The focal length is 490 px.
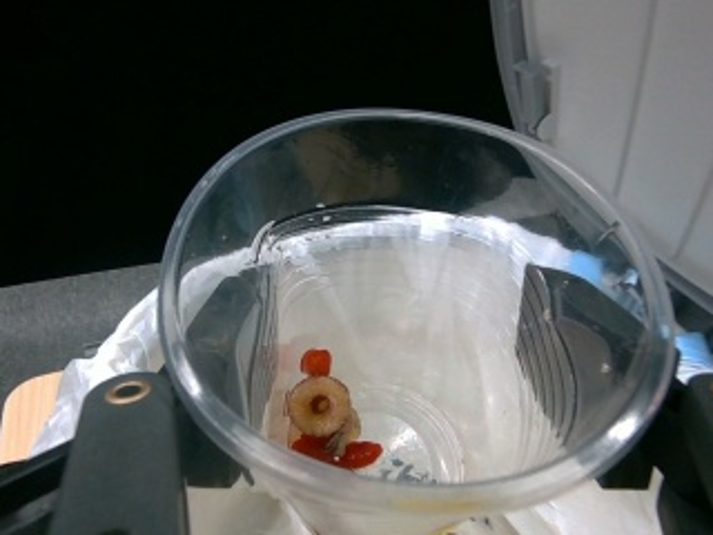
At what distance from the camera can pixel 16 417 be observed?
0.40 meters

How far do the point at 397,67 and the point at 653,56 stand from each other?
0.67 m

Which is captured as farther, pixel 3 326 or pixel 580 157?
pixel 3 326

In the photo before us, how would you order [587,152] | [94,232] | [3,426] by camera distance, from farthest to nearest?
[94,232] > [3,426] > [587,152]

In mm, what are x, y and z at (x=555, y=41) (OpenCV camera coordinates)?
(75, -85, 181)

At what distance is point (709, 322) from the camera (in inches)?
6.88

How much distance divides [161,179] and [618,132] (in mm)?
856

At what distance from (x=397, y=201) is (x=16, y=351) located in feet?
4.62

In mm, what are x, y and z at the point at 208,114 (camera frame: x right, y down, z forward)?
(-244, -252, 796)

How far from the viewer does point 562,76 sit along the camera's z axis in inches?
7.37

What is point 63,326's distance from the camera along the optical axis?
1290mm

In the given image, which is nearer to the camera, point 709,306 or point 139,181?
point 709,306

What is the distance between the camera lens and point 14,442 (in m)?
0.38

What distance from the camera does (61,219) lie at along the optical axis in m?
0.94

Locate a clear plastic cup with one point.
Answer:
[420, 277]

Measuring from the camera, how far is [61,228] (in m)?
0.96

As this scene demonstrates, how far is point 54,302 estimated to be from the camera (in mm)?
1352

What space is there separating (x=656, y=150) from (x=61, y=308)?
4.915 ft
